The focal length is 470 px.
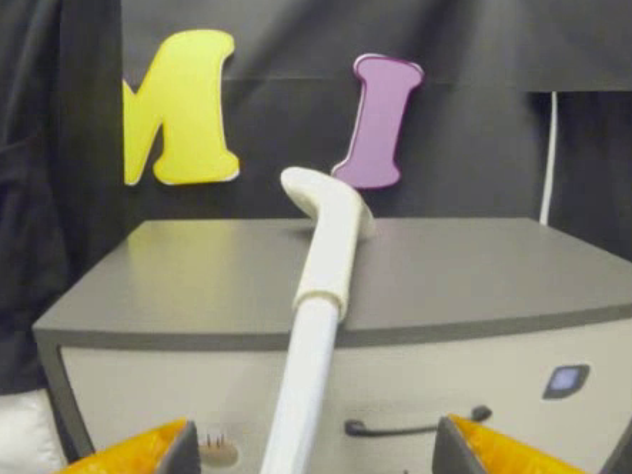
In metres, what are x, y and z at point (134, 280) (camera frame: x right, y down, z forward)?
(-0.142, 0.038, 0.346)

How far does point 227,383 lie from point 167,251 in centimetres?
20.4

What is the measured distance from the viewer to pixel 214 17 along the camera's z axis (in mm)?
740

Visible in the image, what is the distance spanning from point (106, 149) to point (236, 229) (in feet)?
0.627

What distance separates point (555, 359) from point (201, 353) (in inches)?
10.03

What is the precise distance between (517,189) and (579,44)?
377 millimetres

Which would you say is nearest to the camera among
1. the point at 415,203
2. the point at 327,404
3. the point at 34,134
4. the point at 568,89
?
the point at 327,404

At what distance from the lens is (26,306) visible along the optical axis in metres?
0.323

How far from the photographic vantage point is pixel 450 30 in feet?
2.827

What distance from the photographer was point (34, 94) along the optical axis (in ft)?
1.028

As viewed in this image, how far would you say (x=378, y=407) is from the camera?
0.298 meters

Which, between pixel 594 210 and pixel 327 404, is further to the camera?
pixel 594 210

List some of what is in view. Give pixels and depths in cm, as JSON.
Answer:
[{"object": "cabinet", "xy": [482, 274], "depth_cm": 38.0}]

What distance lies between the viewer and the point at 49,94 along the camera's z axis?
1.066 ft

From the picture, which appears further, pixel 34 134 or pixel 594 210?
pixel 594 210

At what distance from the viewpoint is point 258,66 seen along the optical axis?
78.5 centimetres

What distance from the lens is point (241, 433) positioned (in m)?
0.286

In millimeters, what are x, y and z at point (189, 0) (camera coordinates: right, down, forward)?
(-229, -491, 721)
